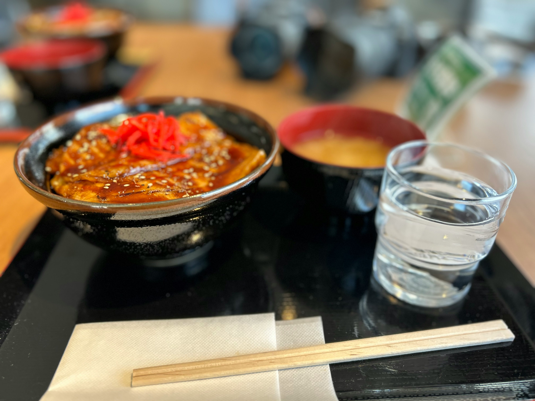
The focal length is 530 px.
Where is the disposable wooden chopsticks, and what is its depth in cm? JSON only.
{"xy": [329, 352], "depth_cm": 28.4}
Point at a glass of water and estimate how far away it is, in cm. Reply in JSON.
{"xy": [437, 219], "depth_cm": 32.4}
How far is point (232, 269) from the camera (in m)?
0.345
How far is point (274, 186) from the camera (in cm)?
42.4
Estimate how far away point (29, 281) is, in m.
0.329
